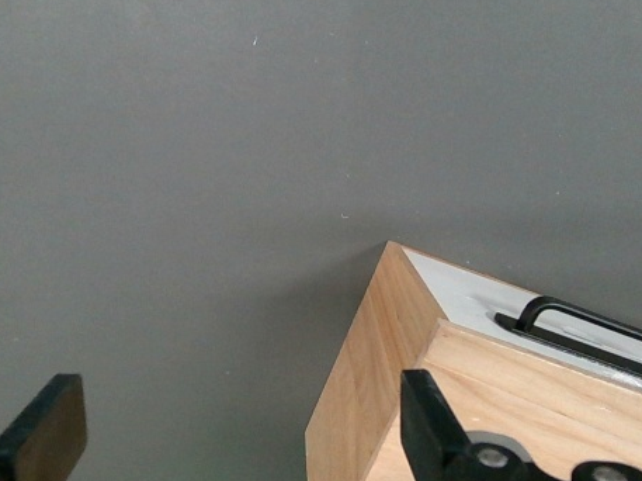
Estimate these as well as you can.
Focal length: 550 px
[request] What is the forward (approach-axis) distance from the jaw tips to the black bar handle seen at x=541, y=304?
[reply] Approx. 27.1 centimetres
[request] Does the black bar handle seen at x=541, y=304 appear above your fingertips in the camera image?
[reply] Yes
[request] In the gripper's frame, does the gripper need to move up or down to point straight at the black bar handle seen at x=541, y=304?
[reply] Down
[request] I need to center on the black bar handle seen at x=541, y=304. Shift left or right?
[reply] Right
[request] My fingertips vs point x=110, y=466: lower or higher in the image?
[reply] Higher
